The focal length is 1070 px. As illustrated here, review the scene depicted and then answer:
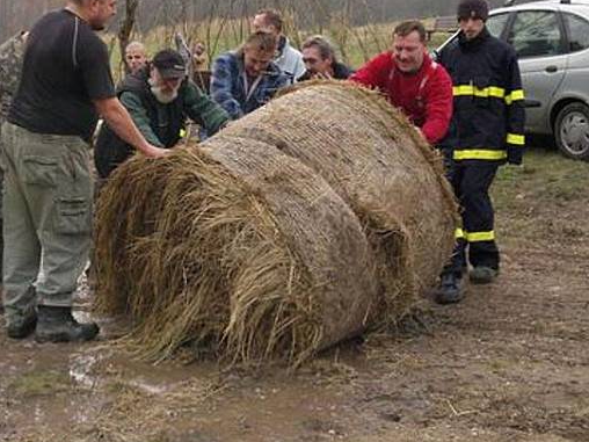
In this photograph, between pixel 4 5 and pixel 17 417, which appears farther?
pixel 4 5

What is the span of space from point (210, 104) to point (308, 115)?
115cm

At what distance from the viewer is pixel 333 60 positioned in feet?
25.1

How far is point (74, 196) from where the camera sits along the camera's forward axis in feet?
19.1

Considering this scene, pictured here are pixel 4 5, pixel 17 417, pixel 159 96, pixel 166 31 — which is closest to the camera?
pixel 17 417

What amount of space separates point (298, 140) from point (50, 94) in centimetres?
134

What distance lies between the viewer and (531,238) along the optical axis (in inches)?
333

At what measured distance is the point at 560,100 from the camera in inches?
433

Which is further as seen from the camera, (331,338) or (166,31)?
(166,31)

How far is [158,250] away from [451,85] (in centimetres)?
214

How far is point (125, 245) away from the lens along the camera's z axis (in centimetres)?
616

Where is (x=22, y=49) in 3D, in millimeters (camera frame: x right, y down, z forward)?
(-1673, -1056, 6565)

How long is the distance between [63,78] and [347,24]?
8.43 m

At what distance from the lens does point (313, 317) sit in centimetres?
512

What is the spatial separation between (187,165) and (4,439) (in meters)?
1.71

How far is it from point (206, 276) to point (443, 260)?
1439mm

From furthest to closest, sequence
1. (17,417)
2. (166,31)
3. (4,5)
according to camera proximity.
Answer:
(4,5), (166,31), (17,417)

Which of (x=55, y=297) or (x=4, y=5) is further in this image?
(x=4, y=5)

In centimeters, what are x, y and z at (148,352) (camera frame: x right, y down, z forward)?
(-76, 69, 563)

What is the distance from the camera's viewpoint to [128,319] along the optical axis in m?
6.34

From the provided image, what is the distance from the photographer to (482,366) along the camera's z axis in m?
5.26

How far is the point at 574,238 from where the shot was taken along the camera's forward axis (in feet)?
27.4

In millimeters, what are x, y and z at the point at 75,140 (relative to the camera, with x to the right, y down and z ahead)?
(-1186, -434, 5798)
